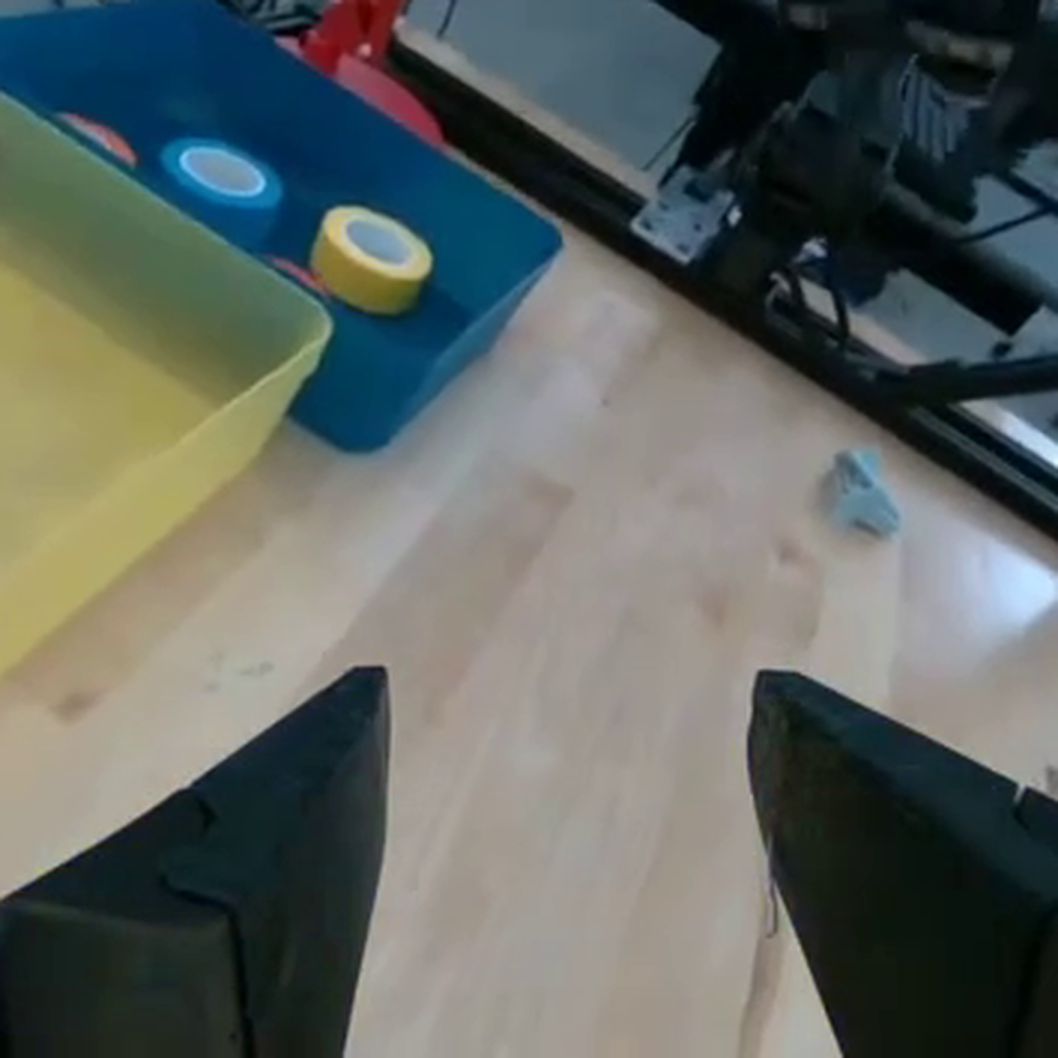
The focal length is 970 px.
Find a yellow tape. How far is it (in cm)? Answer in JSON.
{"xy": [369, 252], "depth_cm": 49.9}
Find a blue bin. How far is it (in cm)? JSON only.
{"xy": [156, 67], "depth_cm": 52.8}
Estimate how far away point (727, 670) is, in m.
0.442
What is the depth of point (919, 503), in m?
0.633
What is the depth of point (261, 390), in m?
0.338
